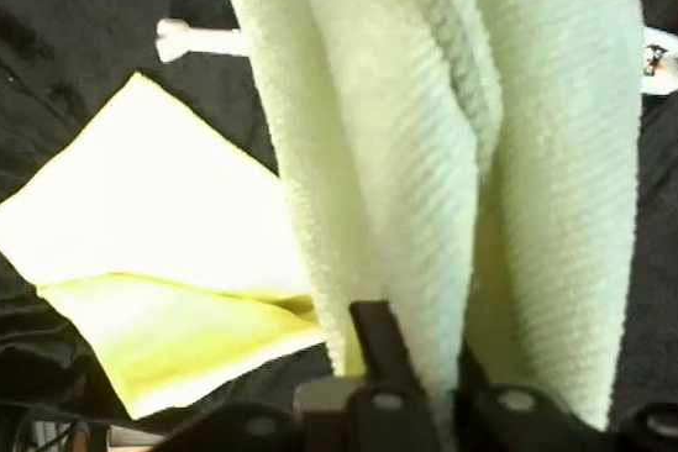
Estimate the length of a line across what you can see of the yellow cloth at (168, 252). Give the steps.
Physical size ≈ 18.0 cm
Endpoints: (77, 139), (259, 365)
Size in the image = √((259 − 77)² + (365 − 139)²) = 290 px
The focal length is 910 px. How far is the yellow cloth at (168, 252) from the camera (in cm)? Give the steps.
Depth = focal length × physical size ÷ size in the image = 910 × 18.0 ÷ 290 = 56.5 cm
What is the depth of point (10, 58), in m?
0.51
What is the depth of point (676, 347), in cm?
60.6
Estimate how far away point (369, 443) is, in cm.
11.5
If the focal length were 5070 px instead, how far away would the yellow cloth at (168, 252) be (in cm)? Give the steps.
Depth = focal length × physical size ÷ size in the image = 5070 × 18.0 ÷ 290 = 314.7 cm
